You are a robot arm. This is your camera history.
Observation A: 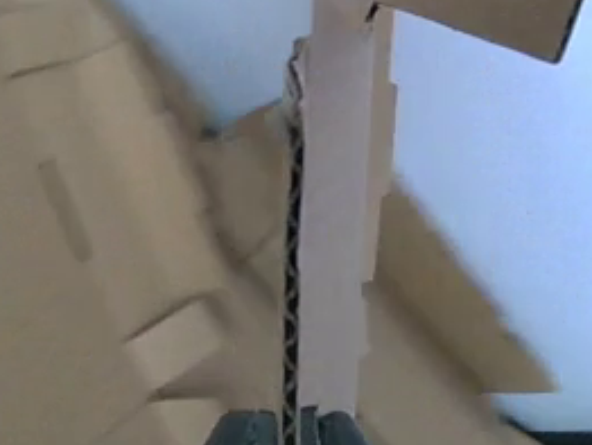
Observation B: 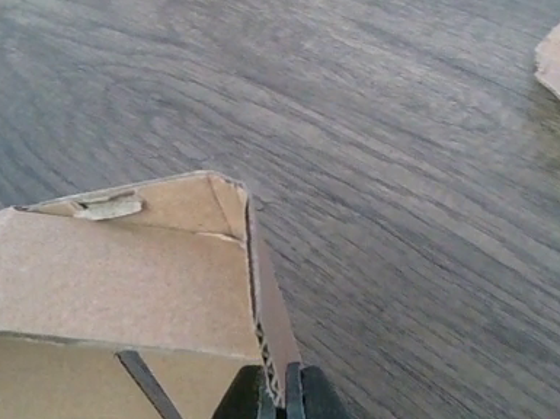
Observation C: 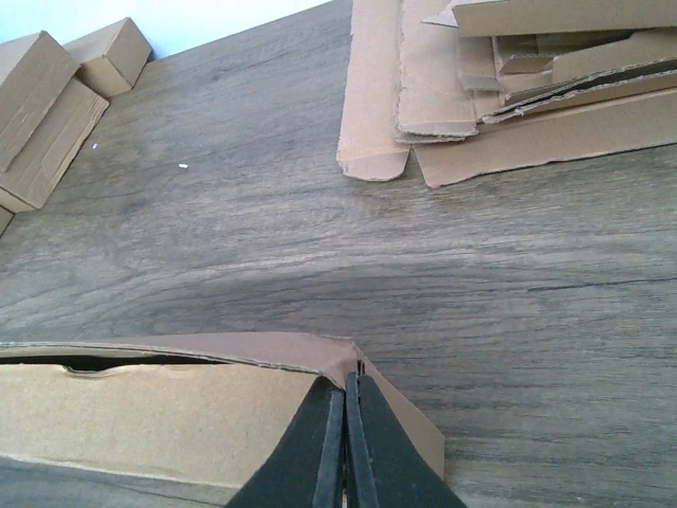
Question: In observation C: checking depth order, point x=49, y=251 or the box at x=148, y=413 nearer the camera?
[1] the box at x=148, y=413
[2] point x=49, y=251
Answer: 1

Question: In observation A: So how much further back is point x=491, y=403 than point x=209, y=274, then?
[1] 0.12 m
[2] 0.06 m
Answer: 1

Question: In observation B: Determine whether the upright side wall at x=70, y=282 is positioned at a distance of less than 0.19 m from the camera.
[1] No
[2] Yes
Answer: 2

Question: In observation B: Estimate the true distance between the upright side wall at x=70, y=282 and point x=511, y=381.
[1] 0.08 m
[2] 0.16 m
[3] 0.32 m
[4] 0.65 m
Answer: 2

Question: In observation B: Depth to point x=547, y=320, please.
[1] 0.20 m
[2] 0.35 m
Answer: 1

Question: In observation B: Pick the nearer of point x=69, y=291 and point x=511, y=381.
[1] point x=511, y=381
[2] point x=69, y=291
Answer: 2

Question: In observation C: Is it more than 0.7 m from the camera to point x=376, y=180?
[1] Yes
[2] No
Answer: 2

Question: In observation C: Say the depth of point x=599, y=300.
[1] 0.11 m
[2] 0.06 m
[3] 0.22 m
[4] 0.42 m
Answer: 3

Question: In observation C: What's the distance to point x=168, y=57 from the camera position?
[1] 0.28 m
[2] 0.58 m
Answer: 2

